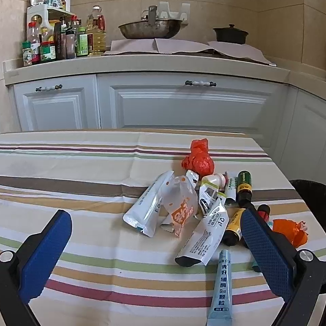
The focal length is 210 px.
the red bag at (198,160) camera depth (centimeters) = 33.2
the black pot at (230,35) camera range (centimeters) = 85.5
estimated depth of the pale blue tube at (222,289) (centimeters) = 17.1
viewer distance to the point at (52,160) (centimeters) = 38.4
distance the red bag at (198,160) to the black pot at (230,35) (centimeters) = 86.5
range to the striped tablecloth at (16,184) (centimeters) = 30.8
